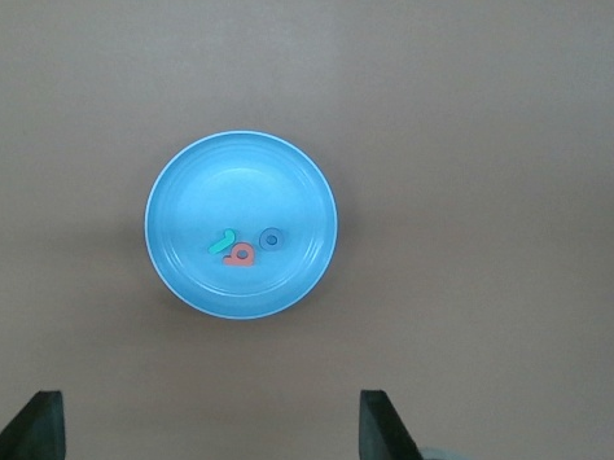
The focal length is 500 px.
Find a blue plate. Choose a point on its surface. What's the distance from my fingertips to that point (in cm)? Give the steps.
Where the fingertips would meet: at (213, 401), depth ≈ 16.4 cm
Blue plate: at (242, 206), depth ≈ 52.9 cm
Ahead = object depth − fingertip depth = 52.9 − 16.4 = 36.5 cm
Right of the fingertips ≈ 0.8 cm
Down from the fingertips ≈ -6.7 cm
Distance = √(ahead² + right² + down²) = √(36.5² + 0.8² + (-6.7)²) = 37.1 cm
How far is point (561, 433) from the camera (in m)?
0.595
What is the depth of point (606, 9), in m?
0.513
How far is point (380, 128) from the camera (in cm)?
52.6
